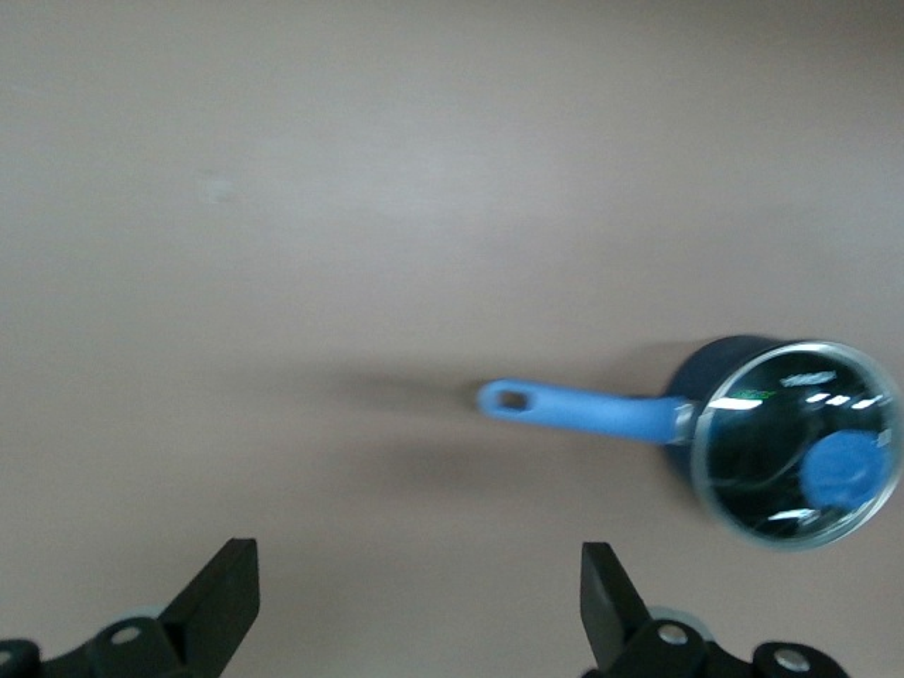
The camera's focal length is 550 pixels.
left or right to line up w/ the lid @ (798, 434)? right
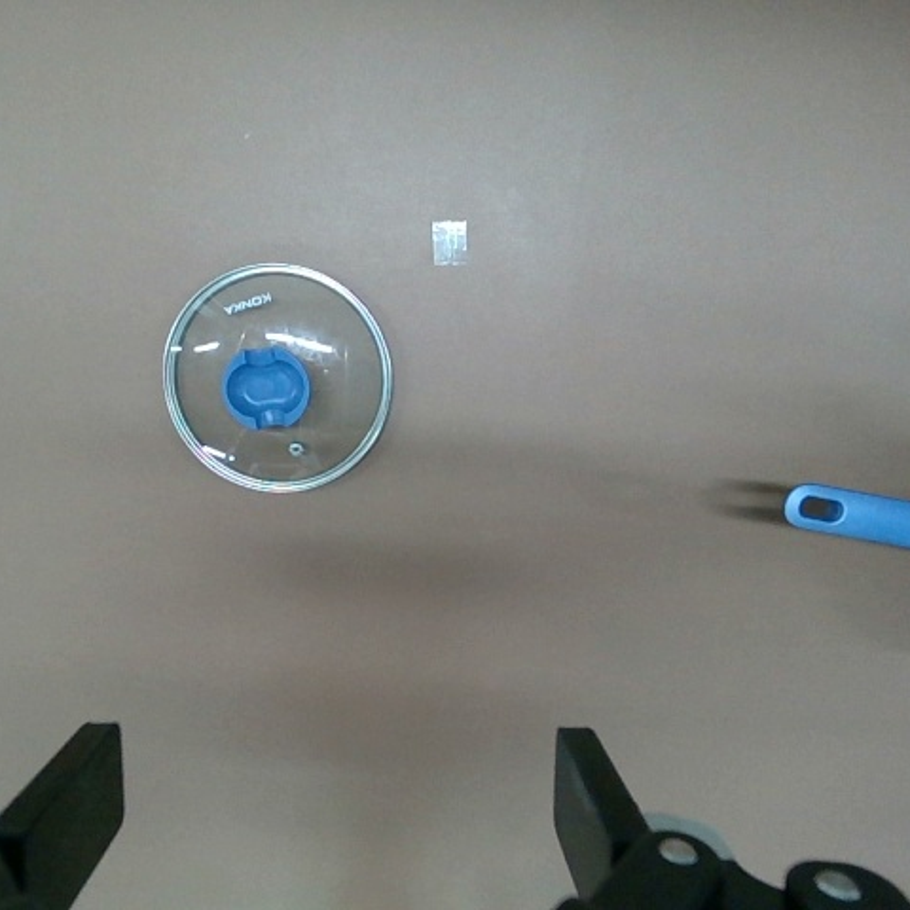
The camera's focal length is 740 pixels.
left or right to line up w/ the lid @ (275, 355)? left
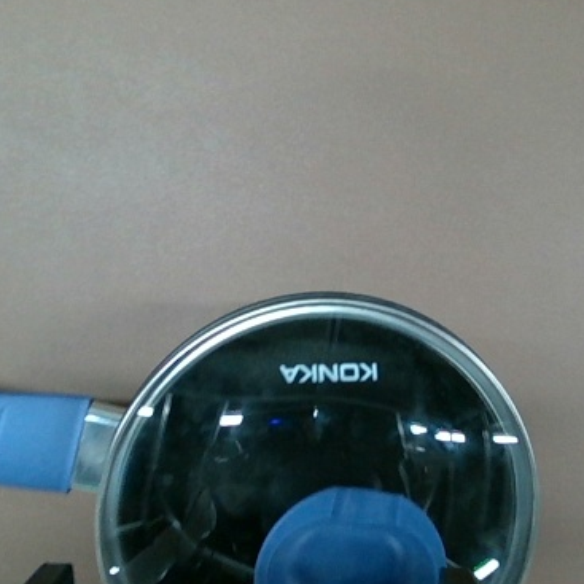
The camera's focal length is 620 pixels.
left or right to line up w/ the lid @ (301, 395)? right
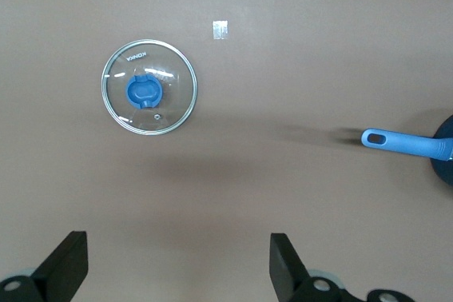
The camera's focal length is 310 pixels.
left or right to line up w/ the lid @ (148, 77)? left
